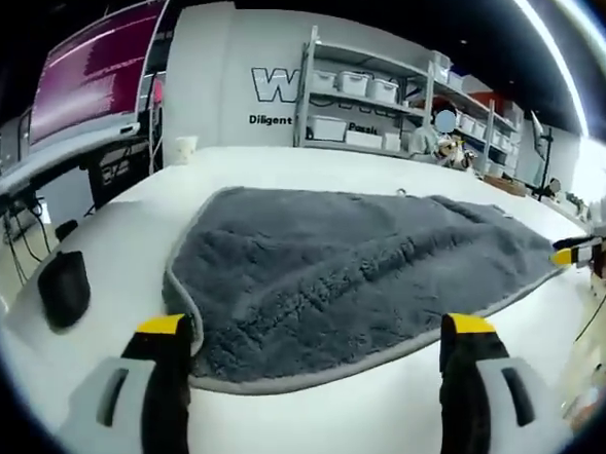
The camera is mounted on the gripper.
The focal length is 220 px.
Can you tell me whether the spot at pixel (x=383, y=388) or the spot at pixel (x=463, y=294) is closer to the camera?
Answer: spot at pixel (x=383, y=388)
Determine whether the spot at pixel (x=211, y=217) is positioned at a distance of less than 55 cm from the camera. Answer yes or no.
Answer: yes
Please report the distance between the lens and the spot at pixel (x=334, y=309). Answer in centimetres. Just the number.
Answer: 13.6
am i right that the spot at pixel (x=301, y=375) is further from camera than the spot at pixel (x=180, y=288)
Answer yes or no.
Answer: no
